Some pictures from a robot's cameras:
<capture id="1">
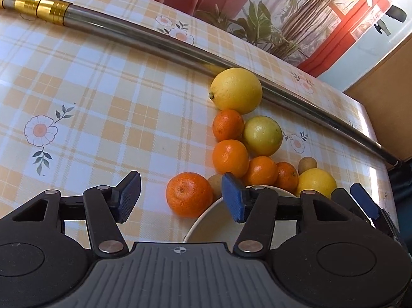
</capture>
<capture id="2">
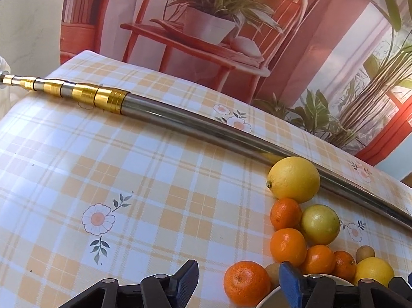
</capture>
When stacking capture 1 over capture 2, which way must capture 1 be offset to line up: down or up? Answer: down
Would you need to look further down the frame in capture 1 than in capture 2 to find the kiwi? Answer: no
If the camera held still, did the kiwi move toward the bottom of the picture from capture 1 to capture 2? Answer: yes
